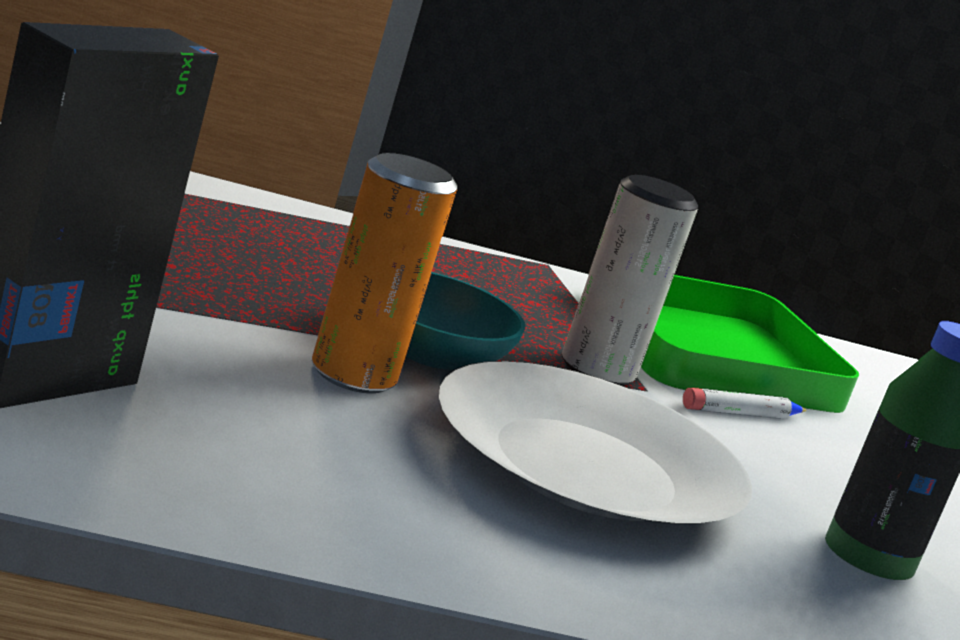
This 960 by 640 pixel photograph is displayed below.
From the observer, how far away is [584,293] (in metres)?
1.099

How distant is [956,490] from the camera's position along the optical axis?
3.668 ft

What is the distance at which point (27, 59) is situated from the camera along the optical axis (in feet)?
2.547

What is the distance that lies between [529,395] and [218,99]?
1599 mm

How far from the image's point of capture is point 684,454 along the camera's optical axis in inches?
39.45

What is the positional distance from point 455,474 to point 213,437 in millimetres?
135

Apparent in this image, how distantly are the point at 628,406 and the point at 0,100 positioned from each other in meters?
1.703

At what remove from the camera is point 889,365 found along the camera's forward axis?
133.8 centimetres

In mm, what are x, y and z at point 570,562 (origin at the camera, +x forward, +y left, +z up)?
(852, -47, -125)

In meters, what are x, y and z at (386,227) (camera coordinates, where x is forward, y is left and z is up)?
(0.933, 0.053, 0.052)

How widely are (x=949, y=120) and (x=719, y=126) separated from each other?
0.560 meters

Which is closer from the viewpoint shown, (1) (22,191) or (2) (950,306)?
(1) (22,191)

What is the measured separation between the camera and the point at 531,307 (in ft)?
3.951

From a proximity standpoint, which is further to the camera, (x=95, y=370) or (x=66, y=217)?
(x=95, y=370)

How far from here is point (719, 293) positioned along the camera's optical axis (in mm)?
1306

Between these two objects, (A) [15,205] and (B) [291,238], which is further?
(B) [291,238]

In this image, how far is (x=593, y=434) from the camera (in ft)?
3.309
